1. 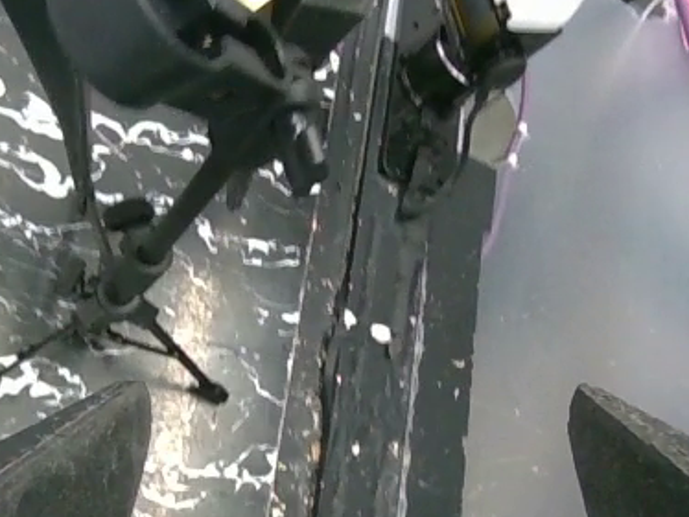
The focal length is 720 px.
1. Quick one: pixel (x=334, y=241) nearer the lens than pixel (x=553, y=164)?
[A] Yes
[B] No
A
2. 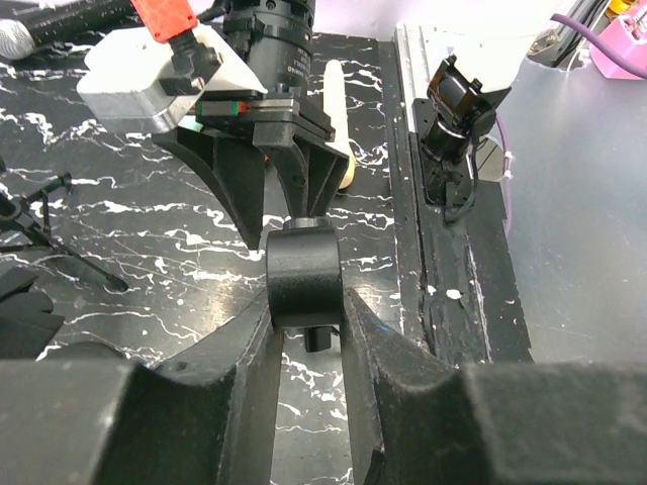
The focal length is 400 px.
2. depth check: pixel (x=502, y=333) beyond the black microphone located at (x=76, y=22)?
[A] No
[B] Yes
A
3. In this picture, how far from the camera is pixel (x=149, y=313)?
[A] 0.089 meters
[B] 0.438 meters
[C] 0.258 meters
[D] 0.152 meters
B
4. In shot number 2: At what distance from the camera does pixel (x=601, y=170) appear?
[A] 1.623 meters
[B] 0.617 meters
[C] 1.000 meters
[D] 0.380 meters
B
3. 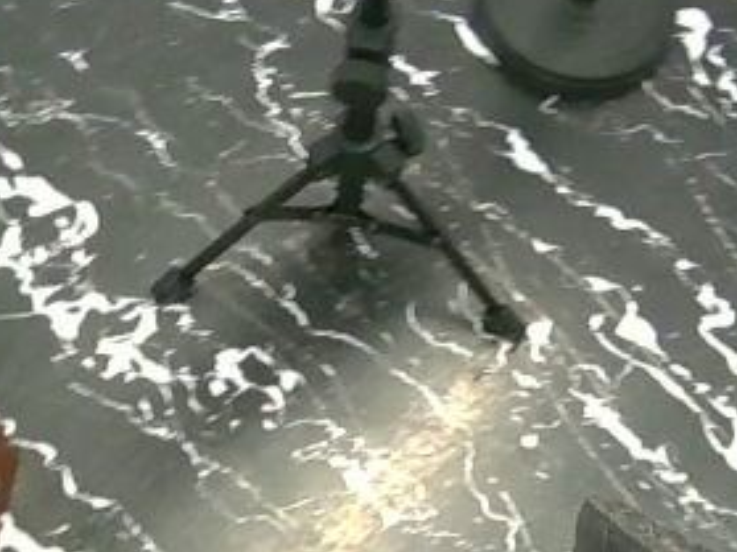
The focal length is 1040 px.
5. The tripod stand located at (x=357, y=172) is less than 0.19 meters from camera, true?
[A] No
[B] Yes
A
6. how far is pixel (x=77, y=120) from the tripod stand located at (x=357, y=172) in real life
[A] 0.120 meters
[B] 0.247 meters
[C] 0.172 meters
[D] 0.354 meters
C
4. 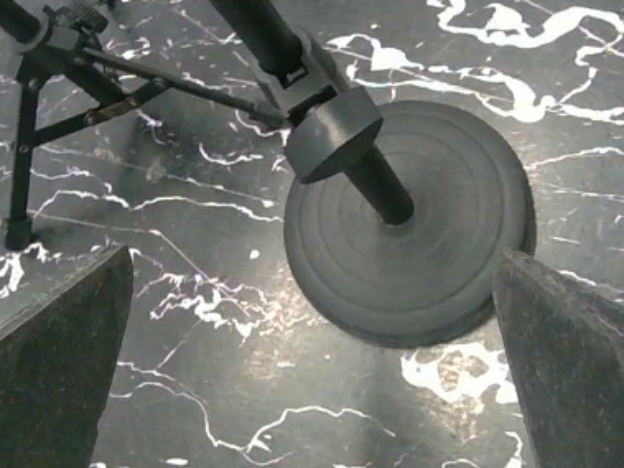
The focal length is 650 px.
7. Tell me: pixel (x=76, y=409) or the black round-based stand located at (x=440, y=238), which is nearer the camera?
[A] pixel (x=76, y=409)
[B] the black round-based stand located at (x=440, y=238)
A
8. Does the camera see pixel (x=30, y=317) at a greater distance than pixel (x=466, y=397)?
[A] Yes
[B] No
B
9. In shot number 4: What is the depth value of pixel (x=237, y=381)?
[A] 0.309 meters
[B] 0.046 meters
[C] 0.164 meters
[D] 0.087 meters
A
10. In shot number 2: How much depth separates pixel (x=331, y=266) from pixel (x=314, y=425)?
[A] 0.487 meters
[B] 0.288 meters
B
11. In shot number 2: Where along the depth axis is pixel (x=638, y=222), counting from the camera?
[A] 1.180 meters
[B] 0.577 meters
B
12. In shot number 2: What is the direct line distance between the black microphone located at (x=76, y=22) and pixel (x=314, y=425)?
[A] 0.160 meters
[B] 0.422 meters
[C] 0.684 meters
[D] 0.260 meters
C
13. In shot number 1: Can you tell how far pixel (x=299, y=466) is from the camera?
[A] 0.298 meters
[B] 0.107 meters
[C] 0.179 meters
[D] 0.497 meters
D
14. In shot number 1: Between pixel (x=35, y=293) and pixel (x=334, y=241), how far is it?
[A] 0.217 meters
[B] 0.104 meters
A
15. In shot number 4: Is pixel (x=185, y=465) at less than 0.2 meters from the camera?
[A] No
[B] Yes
A
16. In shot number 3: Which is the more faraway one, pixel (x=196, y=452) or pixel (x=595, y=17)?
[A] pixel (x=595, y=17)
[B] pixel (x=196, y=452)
A
